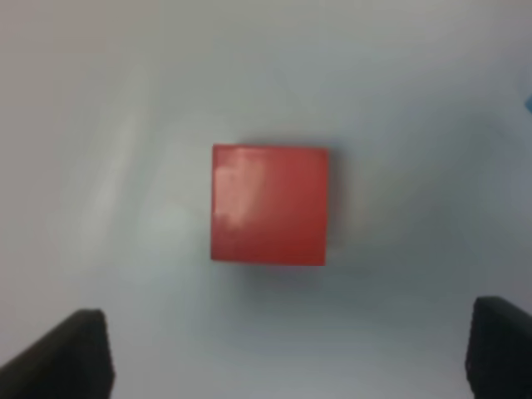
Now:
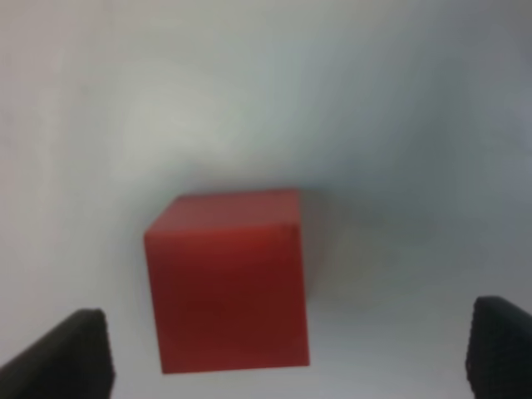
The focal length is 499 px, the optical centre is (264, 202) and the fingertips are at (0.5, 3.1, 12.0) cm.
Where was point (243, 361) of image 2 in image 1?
[273, 254]
